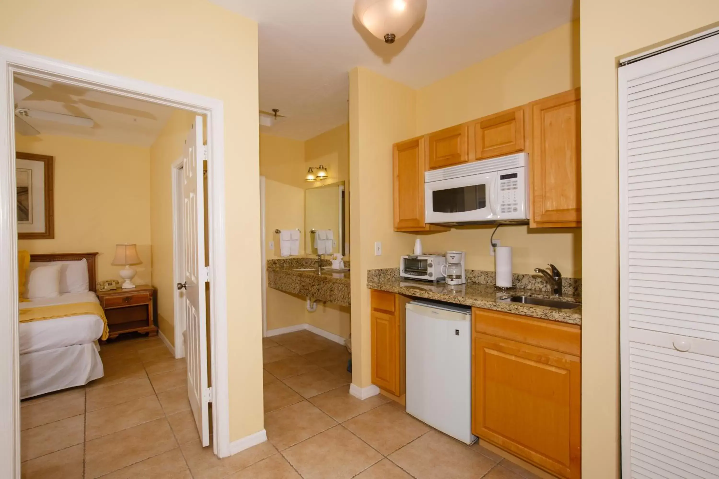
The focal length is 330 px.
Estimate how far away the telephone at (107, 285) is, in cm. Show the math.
Edge pixels: (96, 287), (120, 283)
Physical size across the view: about 31.9 cm
Size in pixels = sqrt((120 - 96)^2 + (287 - 283)^2) = 24 px
Distance = focal length * physical size / size in pixels = 330 * 31.9 / 24 = 438.6 cm
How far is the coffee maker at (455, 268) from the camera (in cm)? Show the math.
Edge pixels: (453, 251), (453, 285)
Physical size across the view: about 27.3 cm
Size in pixels = 285 - 251 = 34 px
Distance = focal length * physical size / size in pixels = 330 * 27.3 / 34 = 265.0 cm
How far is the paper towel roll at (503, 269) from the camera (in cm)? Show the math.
Edge pixels: (503, 246), (504, 288)
Physical size across the view: about 30.1 cm
Size in pixels = sqrt((504 - 503)^2 + (288 - 246)^2) = 42 px
Distance = focal length * physical size / size in pixels = 330 * 30.1 / 42 = 236.5 cm
